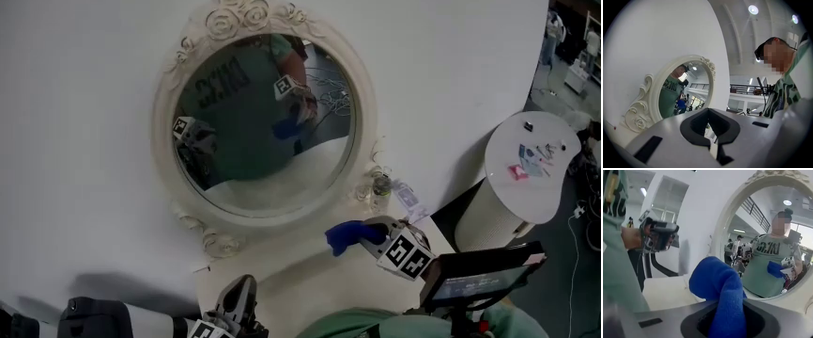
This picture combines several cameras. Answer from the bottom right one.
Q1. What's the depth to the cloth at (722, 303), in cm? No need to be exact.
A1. 7 centimeters

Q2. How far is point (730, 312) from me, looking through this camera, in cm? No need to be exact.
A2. 6 centimeters

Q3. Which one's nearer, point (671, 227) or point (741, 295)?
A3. Point (741, 295)

